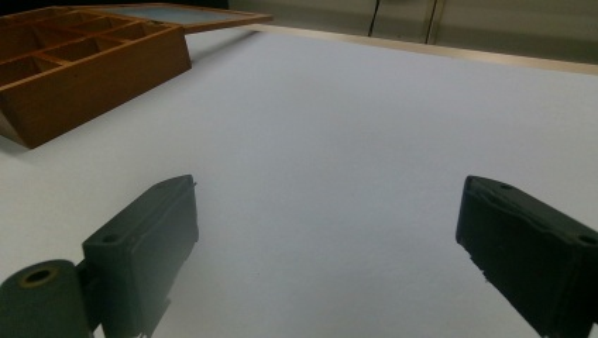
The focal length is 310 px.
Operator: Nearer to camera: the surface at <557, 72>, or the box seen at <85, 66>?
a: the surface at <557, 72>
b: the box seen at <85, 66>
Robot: b
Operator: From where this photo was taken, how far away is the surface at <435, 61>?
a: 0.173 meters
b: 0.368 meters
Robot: b
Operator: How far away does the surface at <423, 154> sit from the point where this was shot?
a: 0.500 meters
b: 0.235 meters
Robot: b
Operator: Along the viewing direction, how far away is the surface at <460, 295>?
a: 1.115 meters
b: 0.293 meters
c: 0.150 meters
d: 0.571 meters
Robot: c
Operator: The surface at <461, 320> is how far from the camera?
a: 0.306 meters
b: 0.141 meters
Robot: b
